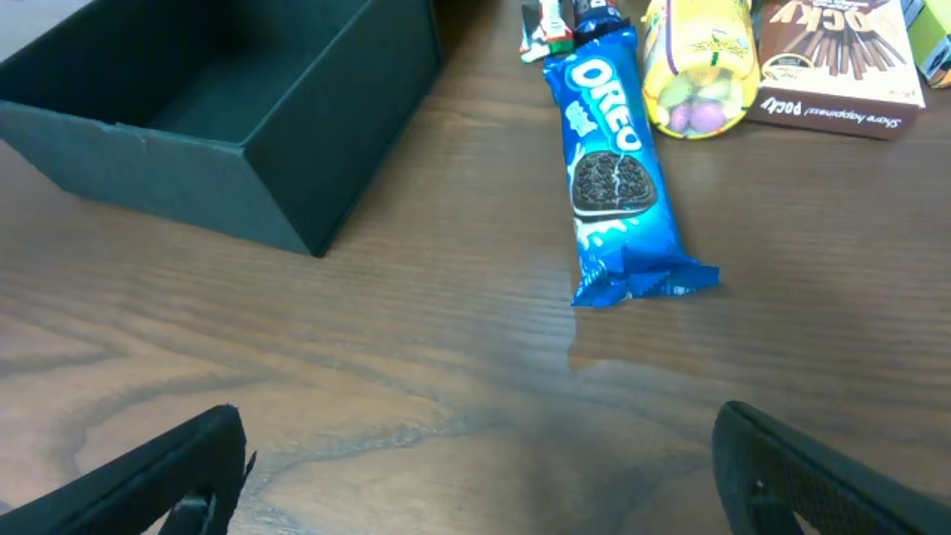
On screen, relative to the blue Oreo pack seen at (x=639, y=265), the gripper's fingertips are lower.
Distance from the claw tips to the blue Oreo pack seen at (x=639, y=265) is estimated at 13cm.
